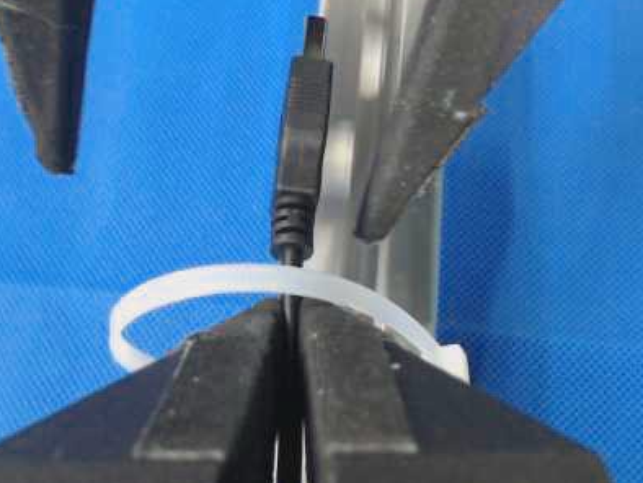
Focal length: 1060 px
[request] In the actual world, the plug seen at (301, 142) is how far from point (252, 28) in centimetres? Use a full sentence.
[reply] Point (252, 28) lies at a distance from the plug seen at (301, 142) of about 11.5 centimeters.
[request] What's the 3D distance point (59, 270) to point (181, 214) in centimetres? Use a full sentence.
[reply] A straight line from point (59, 270) to point (181, 214) would be 3.0 centimeters long.
[request] Find the distance between the plug seen at (301, 142) and the camera. (in centimetres) Use a full sentence.
[reply] The z-distance from the camera to the plug seen at (301, 142) is 16.3 centimeters.
[request] Out of point (74, 446) and point (625, 61), which one is the farther away? Use a full sentence.
[reply] When point (74, 446) and point (625, 61) are compared by camera distance, the farther is point (625, 61).
[request] How big is the depth gap between point (252, 28) and point (554, 459) in centimetres? Use a full sentence.
[reply] The distance from the camera to point (252, 28) minus the distance to point (554, 459) comes out to 18.8 centimeters.
